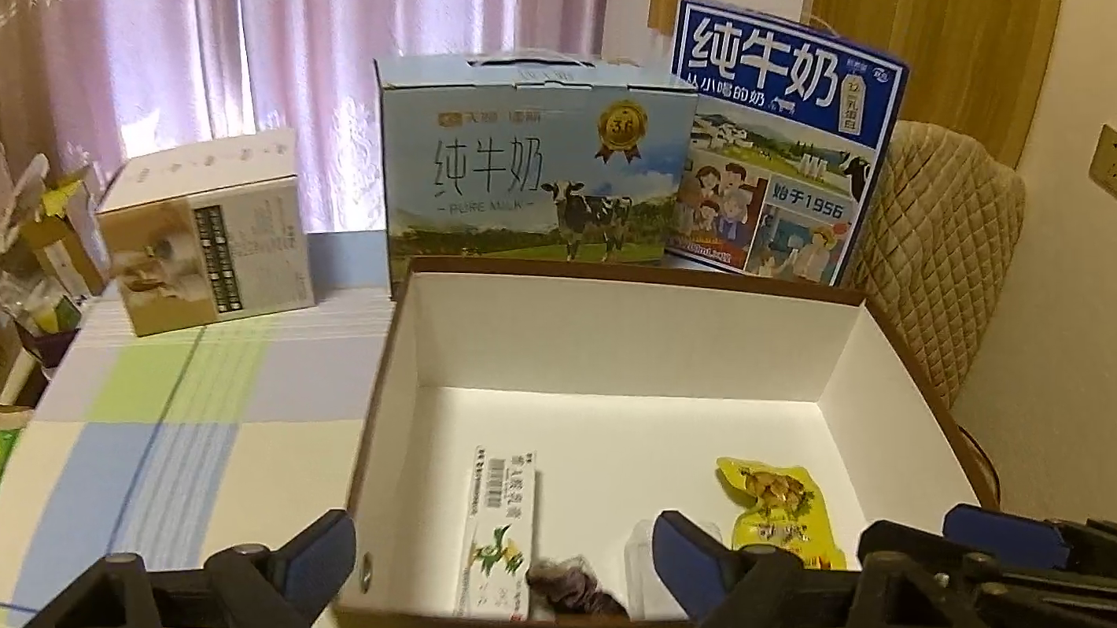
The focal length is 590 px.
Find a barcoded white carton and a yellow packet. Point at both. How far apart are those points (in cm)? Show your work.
Barcoded white carton: pixel (492, 589), depth ~ 30.3 cm
Yellow packet: pixel (786, 514), depth ~ 35.1 cm
Gap across the image ~ 19.4 cm
Depth gap = 35.1 - 30.3 = 4.8 cm
Straight-line distance = sqrt(gap across the image**2 + depth gap**2) = sqrt(19.4**2 + 4.8**2) = 20.0 cm
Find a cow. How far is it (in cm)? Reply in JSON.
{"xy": [580, 212], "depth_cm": 51.3}
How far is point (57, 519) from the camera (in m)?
0.326
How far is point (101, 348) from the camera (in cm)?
45.7
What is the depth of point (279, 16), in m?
1.097
